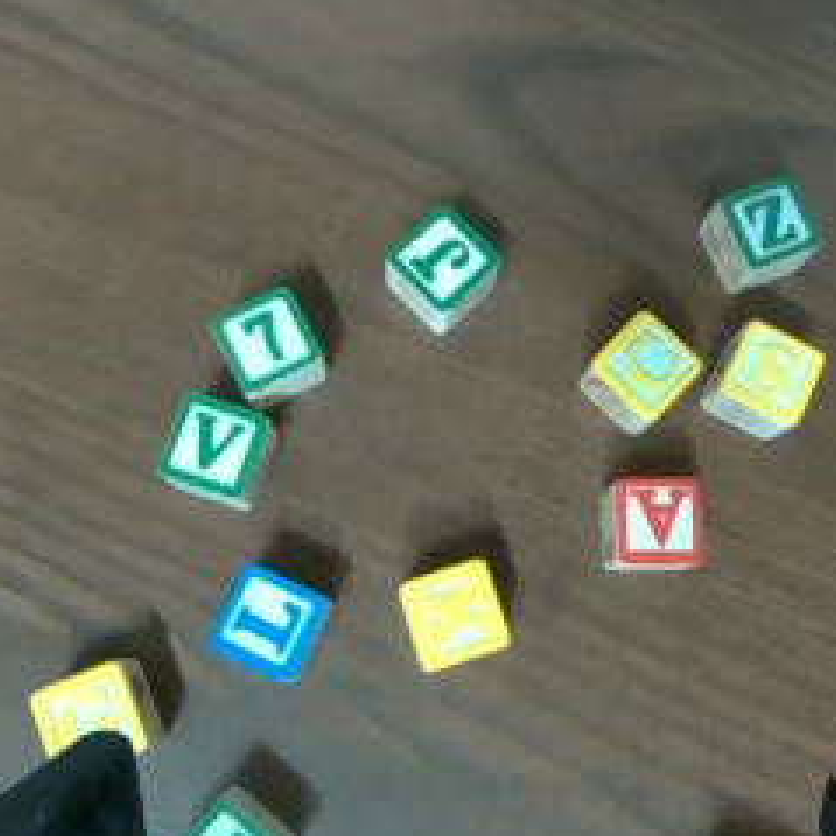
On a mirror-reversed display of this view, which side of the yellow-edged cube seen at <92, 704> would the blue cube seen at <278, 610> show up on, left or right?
left
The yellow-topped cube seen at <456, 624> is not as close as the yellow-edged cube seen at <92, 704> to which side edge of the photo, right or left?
left
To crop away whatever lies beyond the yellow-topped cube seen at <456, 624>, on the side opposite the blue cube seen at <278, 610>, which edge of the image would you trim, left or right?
right
